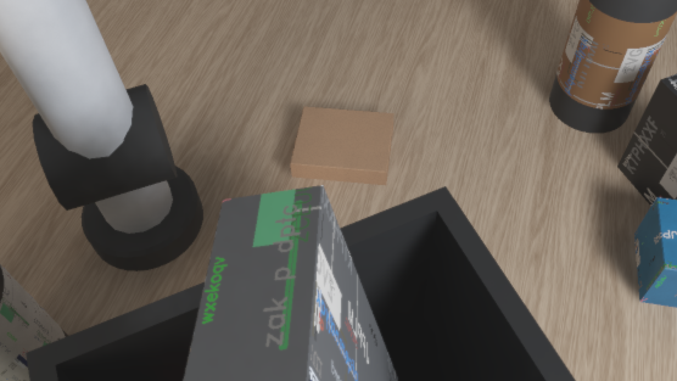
- How far back from pixel x=225, y=276 is pixel x=507, y=130 along the optical axis in millimetres? Format: JSON
- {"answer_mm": 416}
- How far back from pixel x=295, y=285 is pixel x=101, y=219 along the optical axis in millimetres? Format: JSON
- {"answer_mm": 344}
- How far back from pixel x=661, y=230 is pixel x=359, y=161 along the optical axis in millimetres? Format: JSON
- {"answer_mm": 109}
- how far is pixel x=225, y=276 from pixel x=661, y=230 in real life
Answer in millimetres. Format: JSON
- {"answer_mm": 423}
- What is the distance between the camera and pixel x=417, y=225 in millimetres? Format: JSON
- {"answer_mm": 403}
